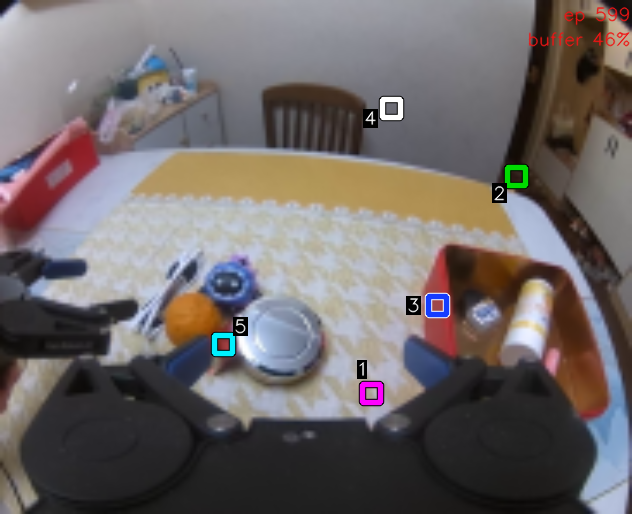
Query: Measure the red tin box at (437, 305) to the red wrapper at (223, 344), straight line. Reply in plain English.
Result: approx 0.186 m
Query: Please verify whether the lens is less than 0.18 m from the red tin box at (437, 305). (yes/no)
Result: no
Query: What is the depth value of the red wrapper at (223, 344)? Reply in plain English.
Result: About 0.219 m from the camera.
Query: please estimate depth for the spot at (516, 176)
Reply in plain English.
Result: 2.111 m.
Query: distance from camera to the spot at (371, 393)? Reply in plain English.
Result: Looks like 0.230 m.
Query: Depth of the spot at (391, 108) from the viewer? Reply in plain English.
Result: The depth is 1.004 m.
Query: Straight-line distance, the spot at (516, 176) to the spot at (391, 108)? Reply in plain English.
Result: ~1.939 m
